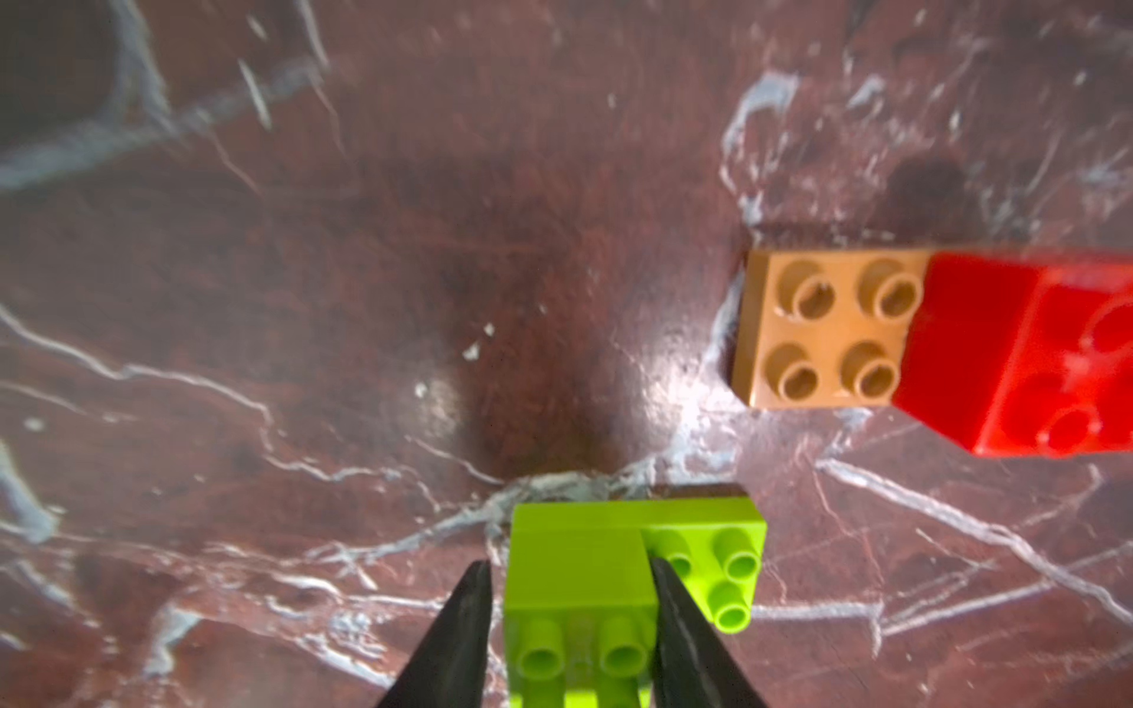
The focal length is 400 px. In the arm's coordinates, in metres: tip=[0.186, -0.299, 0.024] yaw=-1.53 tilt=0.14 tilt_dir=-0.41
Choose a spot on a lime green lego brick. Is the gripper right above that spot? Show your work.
Lime green lego brick: pixel (576, 583)
Spot straight below the gripper: (564, 577)
Gap right in the image ≈ 0.002 m
Gap up in the image ≈ 0.009 m
Image right, in the arm's axes = (cos(yaw), sin(yaw)) = (cos(-1.53), sin(-1.53)) = (0.041, -0.999)
Image up, in the arm's axes = (-sin(yaw), cos(yaw)) = (0.999, 0.041)
Move = gap right · image right + gap up · image up = 0.002 · (0.041, -0.999) + 0.009 · (0.999, 0.041) = (0.009, -0.002) m
New position = tip + move = (0.186, -0.299) + (0.009, -0.002) = (0.195, -0.301) m
Distance to move = √(0.009² + (-0.002)²) = 0.009 m
Lined up (within 0.02 m)? 0.009 < 0.02, so yes
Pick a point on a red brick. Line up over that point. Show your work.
Red brick: pixel (1030, 356)
Spot straight below the gripper: (564, 577)
Gap right in the image ≈ 0.075 m
Gap up in the image ≈ 0.057 m
Image right, in the arm's axes = (cos(yaw), sin(yaw)) = (cos(-1.53), sin(-1.53)) = (0.041, -0.999)
Image up, in the arm's axes = (-sin(yaw), cos(yaw)) = (0.999, 0.041)
Move = gap right · image right + gap up · image up = 0.075 · (0.041, -0.999) + 0.057 · (0.999, 0.041) = (0.060, -0.073) m
New position = tip + move = (0.186, -0.299) + (0.060, -0.073) = (0.246, -0.372) m
Distance to move = √(0.060² + (-0.073)²) = 0.094 m
Lined up already (within 0.02 m)? 0.094 ≥ 0.02, so no
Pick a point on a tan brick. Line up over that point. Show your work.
Tan brick: pixel (822, 331)
Spot straight below the gripper: (564, 577)
Gap right in the image ≈ 0.053 m
Gap up in the image ≈ 0.056 m
Image right, in the arm's axes = (cos(yaw), sin(yaw)) = (cos(-1.53), sin(-1.53)) = (0.041, -0.999)
Image up, in the arm's axes = (-sin(yaw), cos(yaw)) = (0.999, 0.041)
Move = gap right · image right + gap up · image up = 0.053 · (0.041, -0.999) + 0.056 · (0.999, 0.041) = (0.058, -0.051) m
New position = tip + move = (0.186, -0.299) + (0.058, -0.051) = (0.244, -0.350) m
Distance to move = √(0.058² + (-0.051)²) = 0.077 m
Lined up already (within 0.02 m)? 0.077 ≥ 0.02, so no
